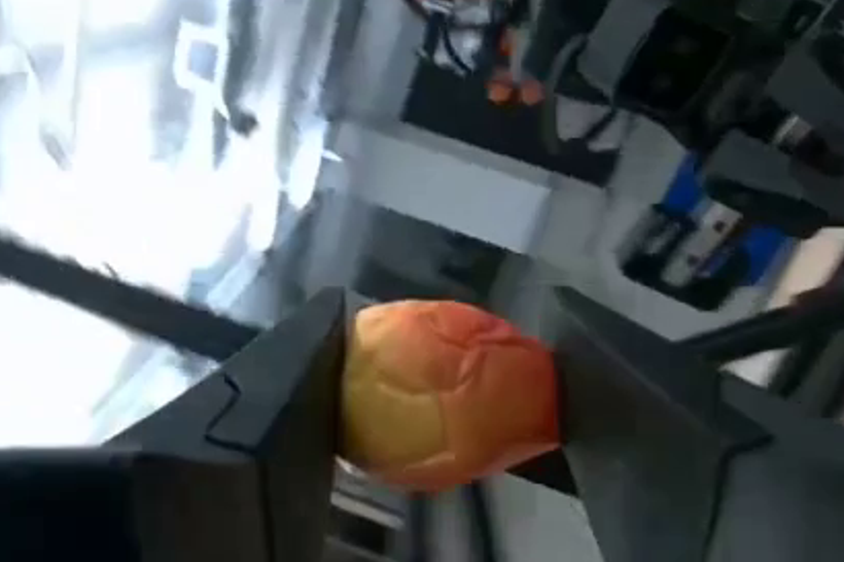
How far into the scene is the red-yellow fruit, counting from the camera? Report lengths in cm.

roughly 9.1 cm

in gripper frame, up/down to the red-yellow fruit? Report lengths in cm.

down by 0.1 cm

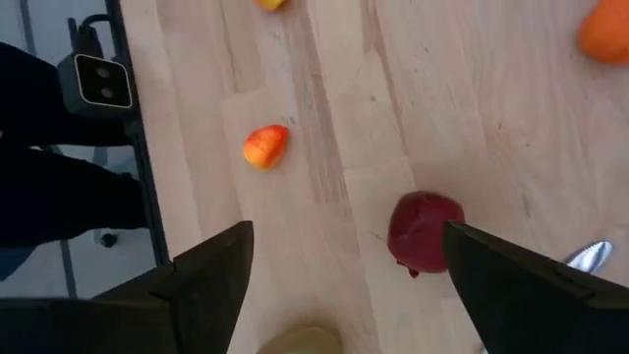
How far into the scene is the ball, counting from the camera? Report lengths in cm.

roughly 16.9 cm

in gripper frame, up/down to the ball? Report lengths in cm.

down by 3.1 cm

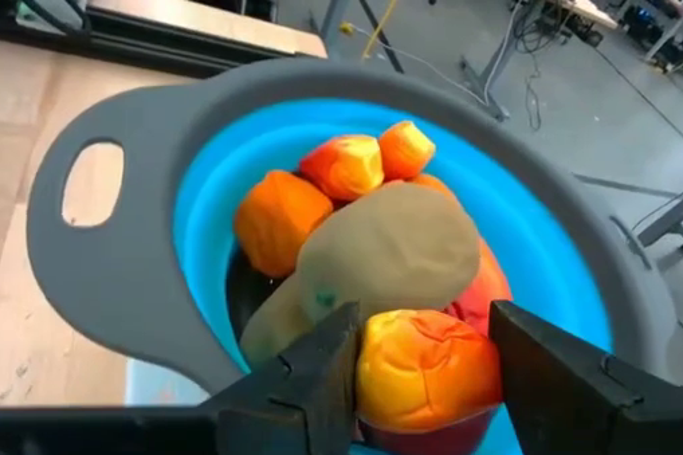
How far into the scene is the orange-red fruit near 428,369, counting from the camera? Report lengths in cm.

roughly 9.0 cm

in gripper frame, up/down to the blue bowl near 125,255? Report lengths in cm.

up by 1.6 cm

